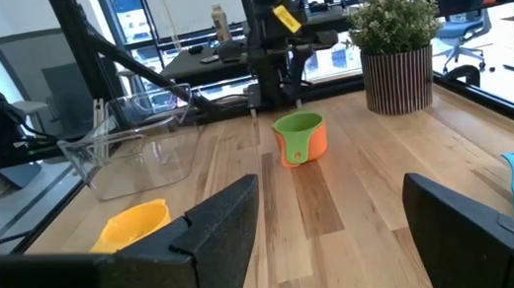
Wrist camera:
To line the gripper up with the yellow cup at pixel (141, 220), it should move 206mm left and 177mm down.
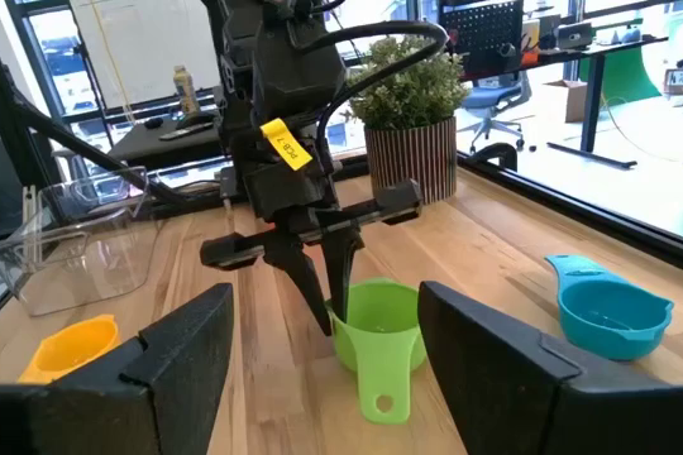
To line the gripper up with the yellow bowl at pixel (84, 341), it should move 206mm left and 177mm down.
